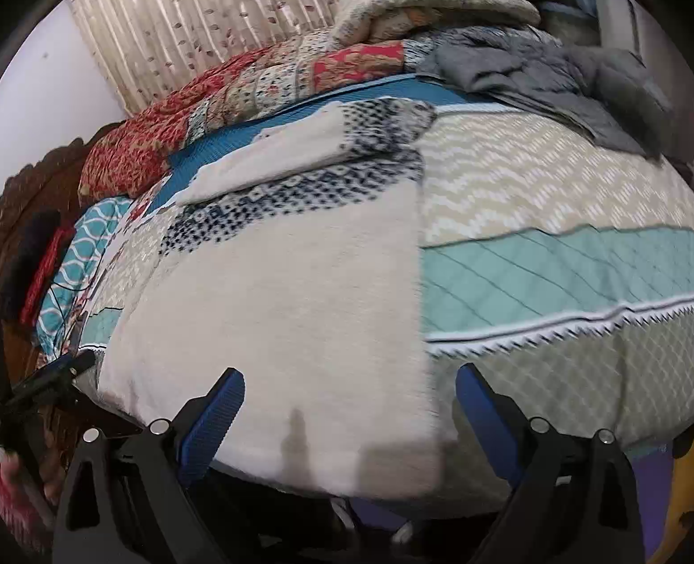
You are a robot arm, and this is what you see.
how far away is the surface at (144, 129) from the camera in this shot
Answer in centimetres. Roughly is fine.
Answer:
~80 cm.
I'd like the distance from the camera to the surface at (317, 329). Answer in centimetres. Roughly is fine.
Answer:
~18 cm.
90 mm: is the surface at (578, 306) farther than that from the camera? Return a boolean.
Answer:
True
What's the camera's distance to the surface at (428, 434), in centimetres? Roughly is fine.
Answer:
~12 cm.
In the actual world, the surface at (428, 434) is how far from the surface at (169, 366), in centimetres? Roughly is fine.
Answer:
~22 cm.
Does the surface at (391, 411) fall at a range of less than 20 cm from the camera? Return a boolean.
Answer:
True
